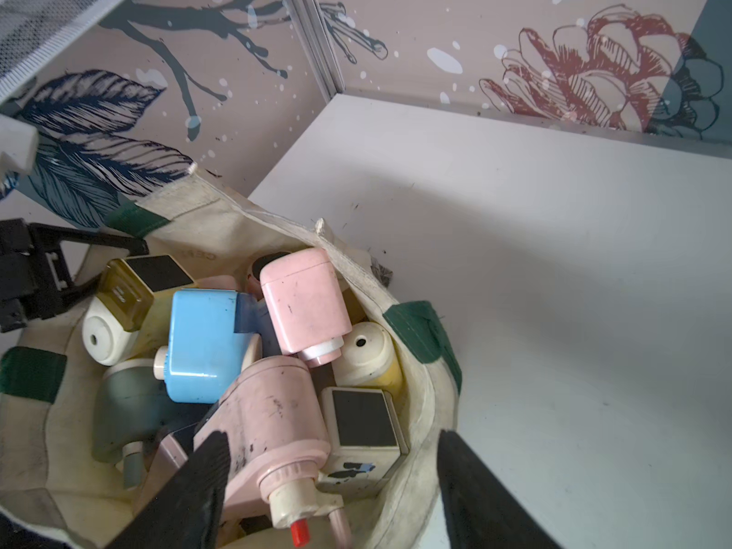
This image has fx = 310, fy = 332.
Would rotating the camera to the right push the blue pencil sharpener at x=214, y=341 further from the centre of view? Yes
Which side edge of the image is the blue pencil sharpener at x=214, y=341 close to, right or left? Left
